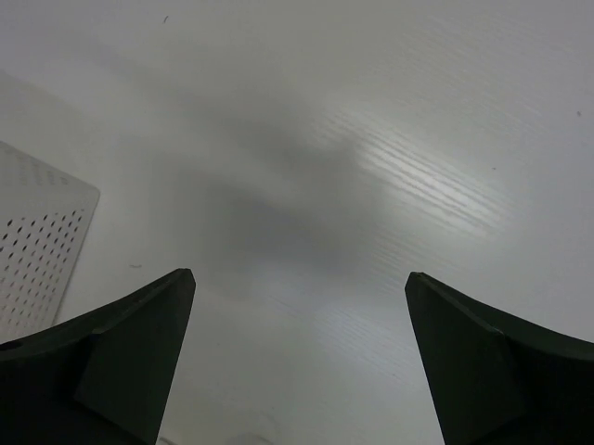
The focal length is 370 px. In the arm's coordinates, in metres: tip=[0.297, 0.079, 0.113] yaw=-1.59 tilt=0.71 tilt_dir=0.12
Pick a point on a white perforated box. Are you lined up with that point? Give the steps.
White perforated box: at (46, 206)
Spot straight below the gripper: (318, 228)
Gap right in the image: about -0.177 m
Gap up in the image: about 0.021 m
Image right, in the arm's axes = (cos(yaw), sin(yaw)) = (cos(-1.59), sin(-1.59)) = (-0.019, -1.000)
Image up, in the arm's axes = (-sin(yaw), cos(yaw)) = (1.000, -0.019)
Move = gap right * image right + gap up * image up = -0.177 * (-0.019, -1.000) + 0.021 * (1.000, -0.019) = (0.024, 0.177) m
Goal = tip + move = (0.297, 0.079) + (0.024, 0.177) = (0.321, 0.256) m
Length of the move = sqrt(0.024^2 + 0.177^2) = 0.179 m
Lined up (within 0.02 m)? 0.179 >= 0.02, so no
